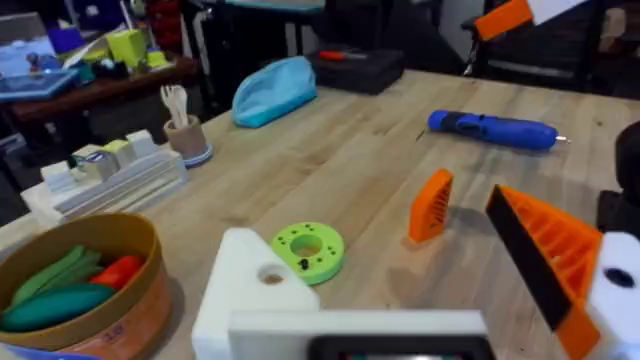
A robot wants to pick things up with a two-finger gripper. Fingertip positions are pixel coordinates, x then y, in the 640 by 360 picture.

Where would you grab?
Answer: [[401, 193], [467, 200]]

